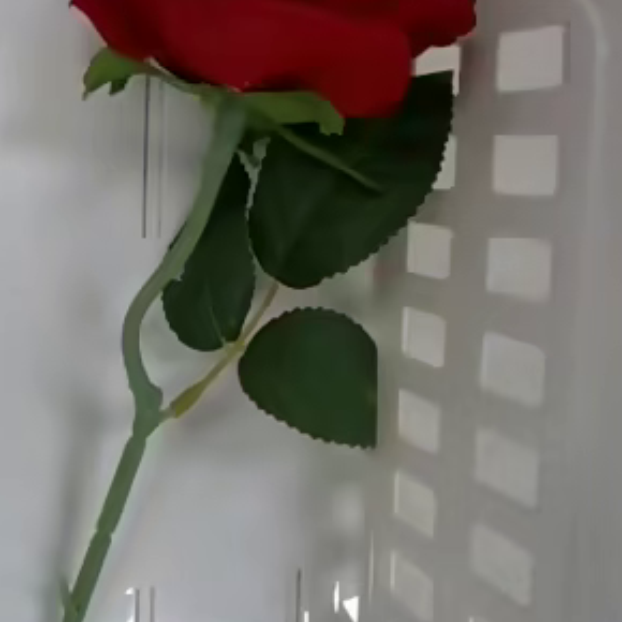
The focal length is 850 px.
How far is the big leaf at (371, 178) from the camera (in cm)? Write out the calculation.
Actual size: about 5.8 cm
Opposite edges: (249, 229), (446, 148)
Size in the image = sqrt((446 - 249)^2 + (229 - 148)^2) = 213 px
Distance from the camera = focal length * actual size / size in the image = 850 * 5.8 / 213 = 23.1 cm
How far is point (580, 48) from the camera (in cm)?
19.1
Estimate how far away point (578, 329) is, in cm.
19.2
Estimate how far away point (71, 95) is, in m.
0.230
